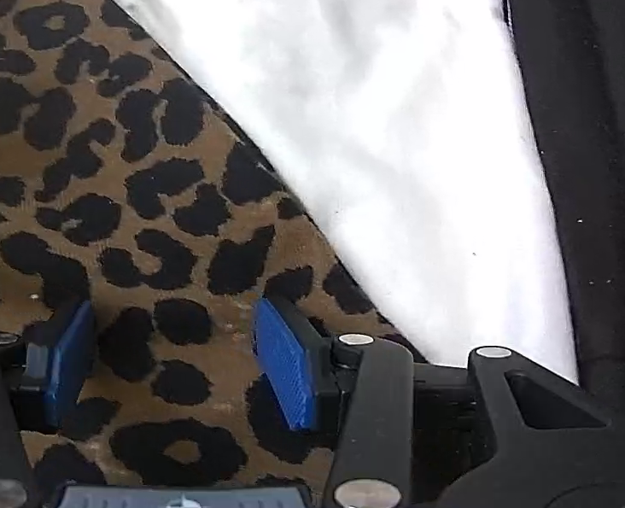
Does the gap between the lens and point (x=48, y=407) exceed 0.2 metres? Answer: No
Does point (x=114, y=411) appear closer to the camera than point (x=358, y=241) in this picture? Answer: Yes
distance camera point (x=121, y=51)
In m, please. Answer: About 0.195 metres
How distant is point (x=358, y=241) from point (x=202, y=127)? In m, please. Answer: About 0.056 metres
